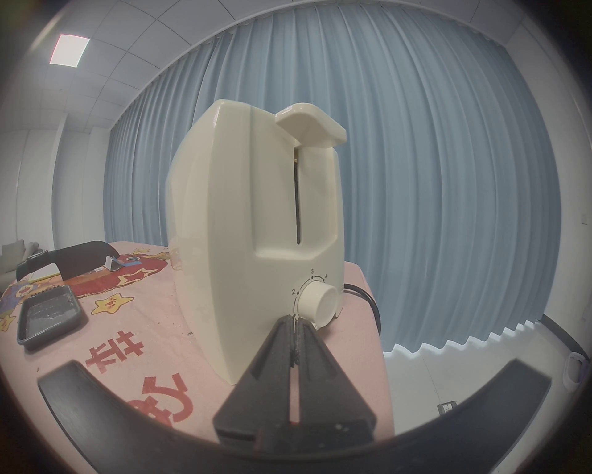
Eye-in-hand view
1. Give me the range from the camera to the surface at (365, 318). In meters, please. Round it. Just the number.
0.14
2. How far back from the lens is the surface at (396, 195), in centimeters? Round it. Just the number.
71
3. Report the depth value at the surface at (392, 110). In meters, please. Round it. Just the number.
0.64
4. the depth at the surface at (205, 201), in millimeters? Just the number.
65
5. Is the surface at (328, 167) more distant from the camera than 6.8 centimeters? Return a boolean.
True
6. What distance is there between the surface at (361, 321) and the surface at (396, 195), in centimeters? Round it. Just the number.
78
